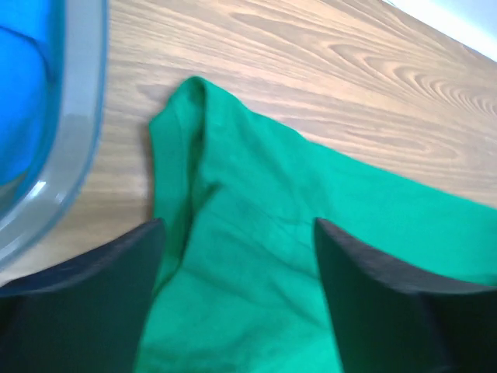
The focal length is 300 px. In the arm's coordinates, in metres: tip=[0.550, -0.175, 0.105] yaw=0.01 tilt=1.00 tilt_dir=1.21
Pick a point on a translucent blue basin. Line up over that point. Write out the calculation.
Translucent blue basin: at (78, 140)
Going straight down, the gripper lands at: (189, 215)
Offset right in the picture ≈ -0.070 m
Offset up in the picture ≈ 0.038 m
Picture right, in the arm's axes = (cos(yaw), sin(yaw)) = (cos(0.01), sin(0.01)) = (1.000, 0.010)
Picture up, in the arm's axes = (-sin(yaw), cos(yaw)) = (-0.010, 1.000)
Move = offset right * picture right + offset up * picture up = -0.070 * (1.000, 0.010) + 0.038 * (-0.010, 1.000) = (-0.070, 0.037) m
Goal = tip + move = (0.550, -0.175) + (-0.070, 0.037) = (0.480, -0.138) m
Length of the move = sqrt((-0.070)^2 + 0.037^2) = 0.079 m
Lined up before moving (within 0.02 m)? 0.079 >= 0.02, so no
